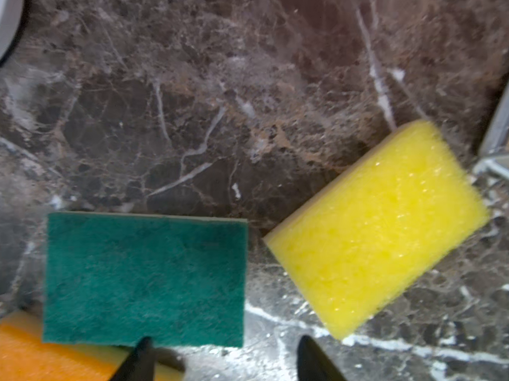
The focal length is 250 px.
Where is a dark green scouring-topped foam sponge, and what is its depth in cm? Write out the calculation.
Pixel: (144, 274)
Opposite edges: (46, 276), (244, 285)
Apparent size = sqrt((244 - 46)^2 + (285 - 276)^2) = 198 px
Physical size: about 11.3 cm
Depth = focal length * physical size / apparent size = 250 * 11.3 / 198 = 14.3 cm
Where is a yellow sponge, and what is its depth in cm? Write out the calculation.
Pixel: (402, 207)
Opposite edges: (300, 290), (458, 164)
Apparent size = sqrt((458 - 300)^2 + (290 - 164)^2) = 202 px
Physical size: about 11.4 cm
Depth = focal length * physical size / apparent size = 250 * 11.4 / 202 = 14.1 cm
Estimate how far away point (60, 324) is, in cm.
14.6
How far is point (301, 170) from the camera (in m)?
0.17
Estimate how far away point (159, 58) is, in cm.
16.1
